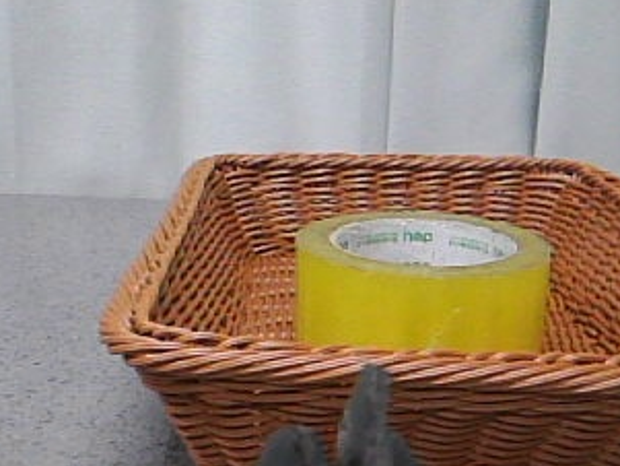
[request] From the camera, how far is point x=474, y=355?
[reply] 29.9 cm
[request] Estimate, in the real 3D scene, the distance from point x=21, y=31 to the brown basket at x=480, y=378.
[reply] 57.5 cm
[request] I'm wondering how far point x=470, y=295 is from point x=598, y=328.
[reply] 12.2 cm
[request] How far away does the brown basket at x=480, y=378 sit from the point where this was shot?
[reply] 29.1 cm
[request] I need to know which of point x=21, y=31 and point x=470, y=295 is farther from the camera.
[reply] point x=21, y=31
